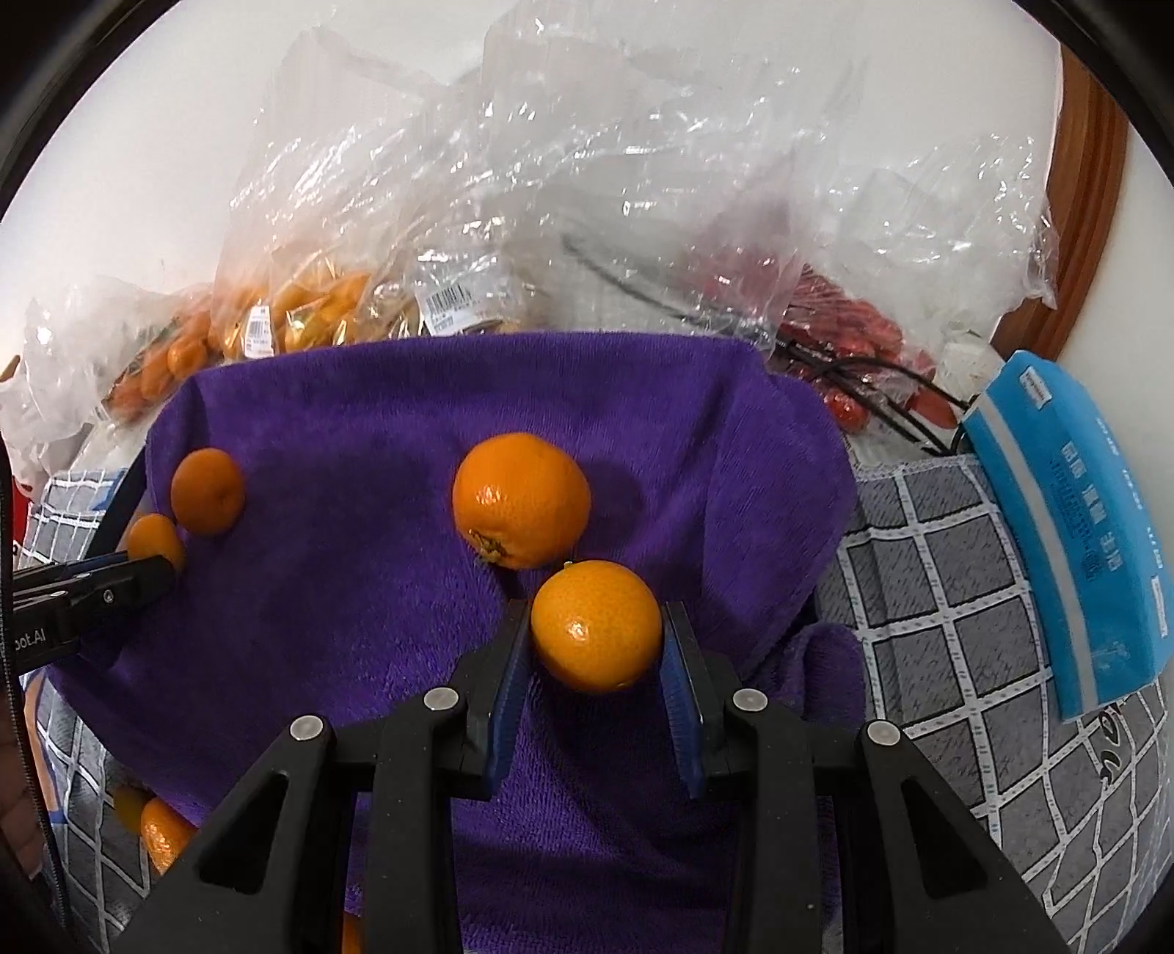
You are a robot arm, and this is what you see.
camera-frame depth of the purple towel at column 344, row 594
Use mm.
About 145 millimetres
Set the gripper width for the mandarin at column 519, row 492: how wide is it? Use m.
About 0.04 metres
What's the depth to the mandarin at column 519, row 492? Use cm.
About 13 centimetres
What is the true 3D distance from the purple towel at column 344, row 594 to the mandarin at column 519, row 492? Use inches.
About 3 inches
